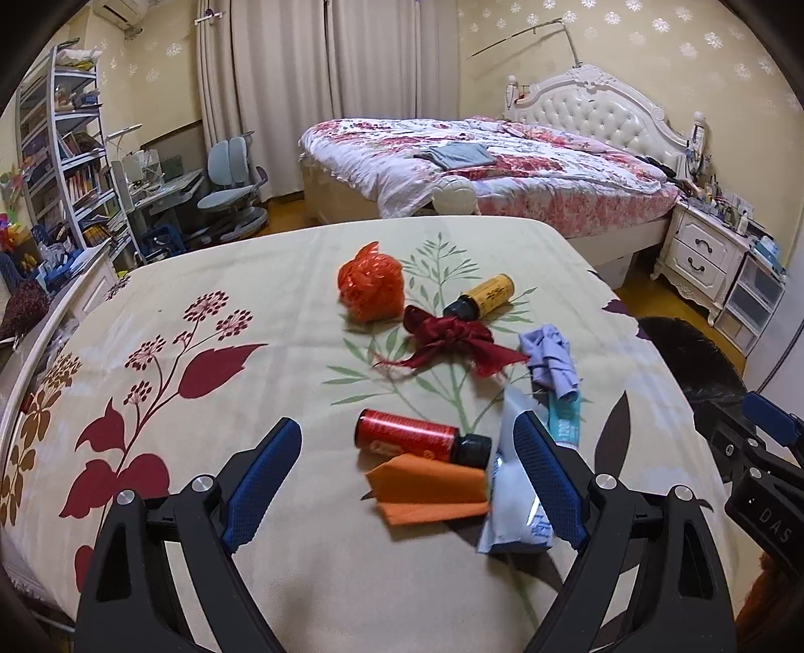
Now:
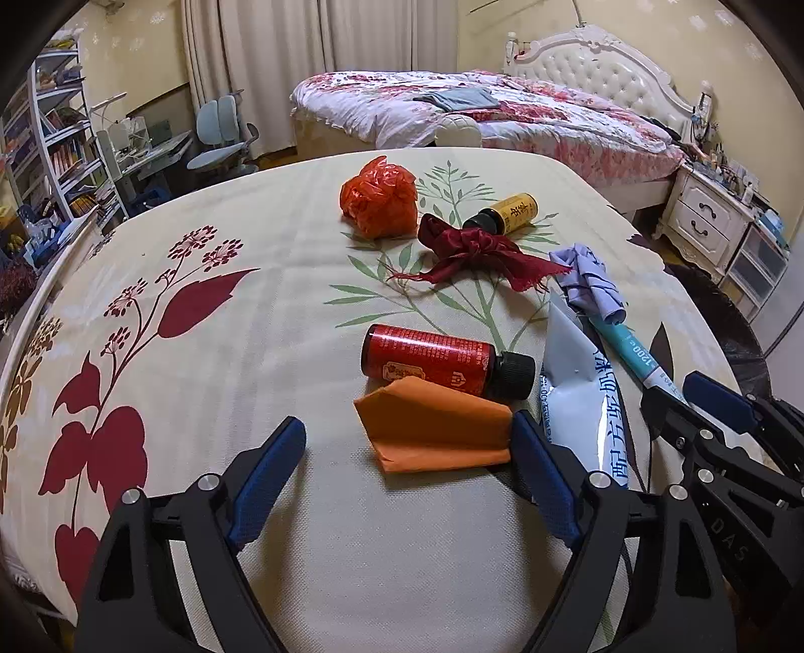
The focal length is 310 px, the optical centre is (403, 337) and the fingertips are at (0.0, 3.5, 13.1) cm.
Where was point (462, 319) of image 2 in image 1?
[435, 401]
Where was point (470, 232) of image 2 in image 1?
[446, 321]
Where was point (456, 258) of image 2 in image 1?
[433, 346]
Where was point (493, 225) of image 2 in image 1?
[469, 311]
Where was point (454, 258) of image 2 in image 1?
[431, 346]
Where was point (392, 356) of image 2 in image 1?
[378, 436]
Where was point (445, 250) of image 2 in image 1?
[425, 338]
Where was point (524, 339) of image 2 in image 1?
[486, 418]
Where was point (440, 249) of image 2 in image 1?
[420, 337]
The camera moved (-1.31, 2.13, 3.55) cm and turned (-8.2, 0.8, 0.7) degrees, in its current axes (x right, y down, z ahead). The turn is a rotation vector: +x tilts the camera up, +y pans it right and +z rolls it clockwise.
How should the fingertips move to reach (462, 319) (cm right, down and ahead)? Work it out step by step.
In image 1: (435, 401)
Lens distortion: small
Without the rotation = (435, 401) rotated by (8.2, -0.8, -0.7) degrees = (431, 355)
Parallax in y = 355 - 319 = 36 px
Pixels from centre = 355 - 337 = 18 px
Depth = (focal length × move down - pixels from centre × move ahead) / parallax = (310 × 2.13 - 18 × 3.55) / 36 = (660.3 - 63.9) / 36 = 596.4 / 36 = 16.6 cm
Right of the camera = (x - centre x) × depth / focal length = (462 - 403) × 16.6 / 310 = 3.2 cm
Down from the camera = (y - centre y) × depth / focal length = (319 - 337) × 16.6 / 310 = -1.0 cm
From the fingertips = (right, down, depth) - fingertips = (3.2, -1.0, 16.6) - (0.0, 3.5, 13.1) = (3.2, -4.5, 3.5) cm
If I closed now, would that point be between the fingertips? no
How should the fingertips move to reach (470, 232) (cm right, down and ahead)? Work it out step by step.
In image 1: (446, 321)
Lens distortion: too large to triangulate
Depth by eye ≈ 17.8 cm
Right of the camera ≈ 4.1 cm
Down from the camera ≈ -6.4 cm
From the fingertips = (right, down, depth) - fingertips = (4.1, -6.4, 17.8) - (0.0, 3.5, 13.1) = (4.1, -9.9, 4.7) cm
If I closed now, would that point be between the fingertips? no
